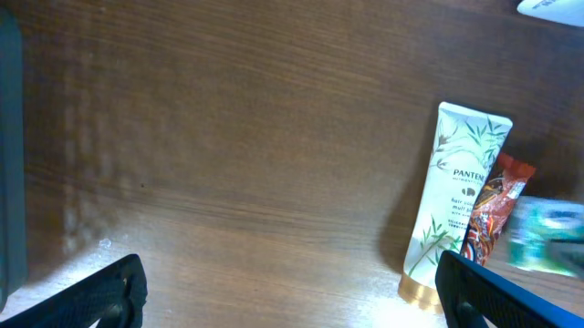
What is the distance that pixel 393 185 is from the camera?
1.081 ft

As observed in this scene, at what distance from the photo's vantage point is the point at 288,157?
322 mm

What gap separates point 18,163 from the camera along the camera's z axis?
0.315m

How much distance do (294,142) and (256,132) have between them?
0.041 m

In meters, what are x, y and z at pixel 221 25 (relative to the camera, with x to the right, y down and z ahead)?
(-0.072, -0.139, 0.295)

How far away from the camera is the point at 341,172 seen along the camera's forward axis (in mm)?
326

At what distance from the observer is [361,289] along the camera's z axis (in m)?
0.356

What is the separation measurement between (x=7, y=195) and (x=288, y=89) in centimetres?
31.4

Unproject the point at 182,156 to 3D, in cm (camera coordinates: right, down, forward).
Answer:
(-12.0, -0.9, 32.1)

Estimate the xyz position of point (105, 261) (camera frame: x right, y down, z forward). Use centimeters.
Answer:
(-22.2, 11.4, 34.7)

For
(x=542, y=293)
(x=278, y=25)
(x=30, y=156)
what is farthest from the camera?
(x=542, y=293)

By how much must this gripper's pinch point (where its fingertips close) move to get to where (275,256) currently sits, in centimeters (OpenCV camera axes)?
(-2.0, 7.4, 25.1)

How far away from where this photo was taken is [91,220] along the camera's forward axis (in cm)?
33.6

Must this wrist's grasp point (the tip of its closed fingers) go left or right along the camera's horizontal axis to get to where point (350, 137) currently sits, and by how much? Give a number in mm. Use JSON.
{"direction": "right", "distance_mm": 63}

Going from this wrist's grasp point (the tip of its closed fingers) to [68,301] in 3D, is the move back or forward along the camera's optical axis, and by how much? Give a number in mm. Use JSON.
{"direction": "back", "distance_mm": 29}

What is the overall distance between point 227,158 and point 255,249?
0.110 meters

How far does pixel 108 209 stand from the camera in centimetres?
33.4

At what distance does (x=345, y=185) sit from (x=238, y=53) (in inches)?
7.07

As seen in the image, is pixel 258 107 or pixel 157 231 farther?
pixel 157 231

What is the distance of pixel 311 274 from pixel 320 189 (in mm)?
106

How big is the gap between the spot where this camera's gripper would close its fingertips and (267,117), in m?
0.235

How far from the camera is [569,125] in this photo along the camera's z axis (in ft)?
1.038

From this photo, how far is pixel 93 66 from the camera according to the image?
302mm

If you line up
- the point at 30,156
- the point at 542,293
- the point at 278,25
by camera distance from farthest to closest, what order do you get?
the point at 542,293, the point at 30,156, the point at 278,25

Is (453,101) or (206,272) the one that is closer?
(453,101)

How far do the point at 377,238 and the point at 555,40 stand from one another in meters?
0.275
